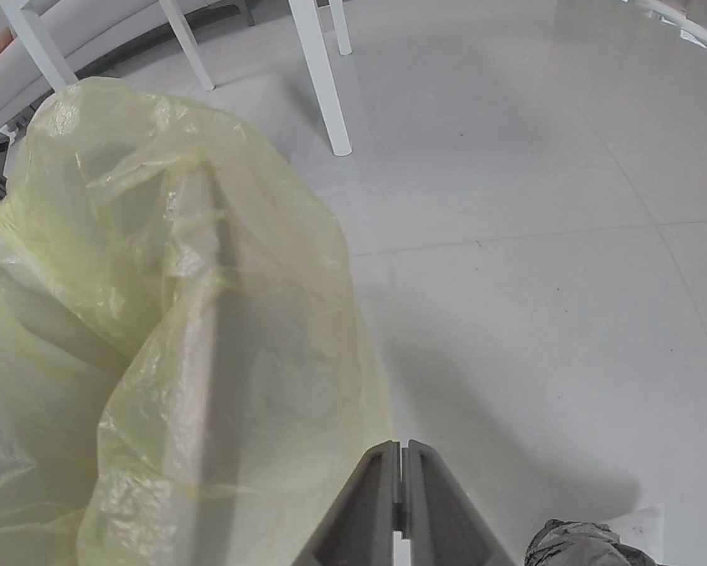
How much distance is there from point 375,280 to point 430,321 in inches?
2.82

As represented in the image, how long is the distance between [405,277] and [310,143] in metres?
0.28

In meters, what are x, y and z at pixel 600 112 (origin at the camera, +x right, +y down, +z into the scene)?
(0.384, -0.273, 0.387)

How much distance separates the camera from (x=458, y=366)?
10.59 inches

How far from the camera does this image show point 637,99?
389 millimetres

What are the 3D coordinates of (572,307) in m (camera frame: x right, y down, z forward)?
(0.205, 0.024, 0.265)

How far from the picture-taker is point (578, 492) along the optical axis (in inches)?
7.56

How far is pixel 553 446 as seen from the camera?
215 millimetres

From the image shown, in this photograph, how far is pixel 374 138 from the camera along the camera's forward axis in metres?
0.45

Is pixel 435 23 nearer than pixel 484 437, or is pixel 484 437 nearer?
pixel 484 437

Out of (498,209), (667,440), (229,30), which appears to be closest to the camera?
(667,440)

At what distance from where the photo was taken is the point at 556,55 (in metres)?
0.50

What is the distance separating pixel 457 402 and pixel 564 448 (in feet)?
0.33

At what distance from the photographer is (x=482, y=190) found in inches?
14.05

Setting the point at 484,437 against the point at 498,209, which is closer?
the point at 484,437

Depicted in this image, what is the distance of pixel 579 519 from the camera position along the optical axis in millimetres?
181

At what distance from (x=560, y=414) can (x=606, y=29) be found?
959 mm

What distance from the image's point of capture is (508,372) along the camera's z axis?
0.26 m

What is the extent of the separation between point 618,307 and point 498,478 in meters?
0.20

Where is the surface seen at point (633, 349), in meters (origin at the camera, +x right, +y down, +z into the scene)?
(0.255, 0.063, 0.229)

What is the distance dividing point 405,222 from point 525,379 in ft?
0.68

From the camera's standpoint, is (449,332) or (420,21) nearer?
(449,332)

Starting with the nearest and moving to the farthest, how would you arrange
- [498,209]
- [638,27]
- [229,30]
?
[498,209] < [638,27] < [229,30]
